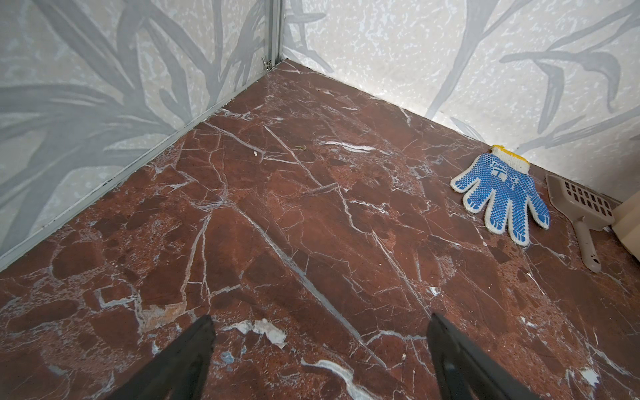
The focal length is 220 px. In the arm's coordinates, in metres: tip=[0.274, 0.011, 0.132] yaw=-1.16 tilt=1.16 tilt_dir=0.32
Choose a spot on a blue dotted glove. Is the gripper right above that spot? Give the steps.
Blue dotted glove: pixel (496, 179)
Going straight down, the gripper lands at: (284, 362)
Offset right in the image ≈ 0.347 m
Offset up in the image ≈ 0.251 m
Image right, in the arm's axes = (cos(yaw), sin(yaw)) = (cos(-1.16), sin(-1.16)) = (0.399, -0.917)
Image up, in the arm's axes = (-sin(yaw), cos(yaw)) = (0.917, 0.399)
Move = offset right × image right + offset up × image up = 0.347 × (0.399, -0.917) + 0.251 × (0.917, 0.399) = (0.369, -0.218) m
Target = tip + move = (0.274, 0.011) + (0.369, -0.218) = (0.643, -0.207) m
Length of the move = √(0.369² + (-0.218)²) = 0.429 m
Lined up (within 0.02 m)? 0.429 ≥ 0.02, so no
